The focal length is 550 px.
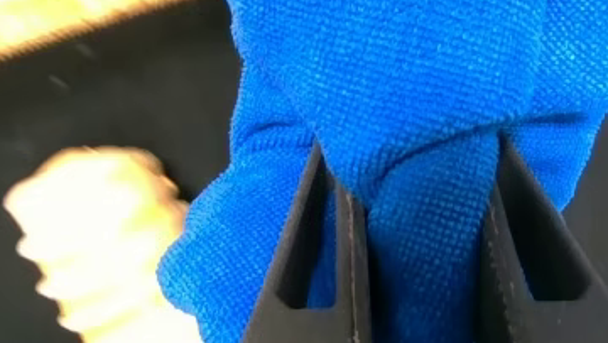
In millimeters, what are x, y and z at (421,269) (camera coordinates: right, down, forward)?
(20, 17, 93)

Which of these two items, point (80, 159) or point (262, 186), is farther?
point (80, 159)

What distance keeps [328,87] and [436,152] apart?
2.1cm

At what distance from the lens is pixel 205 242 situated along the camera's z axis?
11.3cm

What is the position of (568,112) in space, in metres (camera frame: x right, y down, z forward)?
(0.051, -0.011, 0.100)

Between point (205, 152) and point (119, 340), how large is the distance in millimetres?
84

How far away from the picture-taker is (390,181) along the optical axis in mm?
91

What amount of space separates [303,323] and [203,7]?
201 mm

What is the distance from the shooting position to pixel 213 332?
11.1 cm

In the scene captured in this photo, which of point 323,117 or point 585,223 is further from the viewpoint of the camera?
point 585,223

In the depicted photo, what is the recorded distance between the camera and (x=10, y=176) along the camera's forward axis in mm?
239

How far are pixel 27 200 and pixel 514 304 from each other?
192mm

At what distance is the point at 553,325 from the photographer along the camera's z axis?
7.2 cm

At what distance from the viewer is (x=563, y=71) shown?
9.4 centimetres

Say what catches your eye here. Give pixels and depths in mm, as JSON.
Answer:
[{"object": "blue cloth", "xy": [439, 5], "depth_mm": 81}, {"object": "striped bread roll", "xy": [110, 276], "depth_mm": 214}]

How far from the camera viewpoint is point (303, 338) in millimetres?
75

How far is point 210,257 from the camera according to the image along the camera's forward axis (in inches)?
4.36
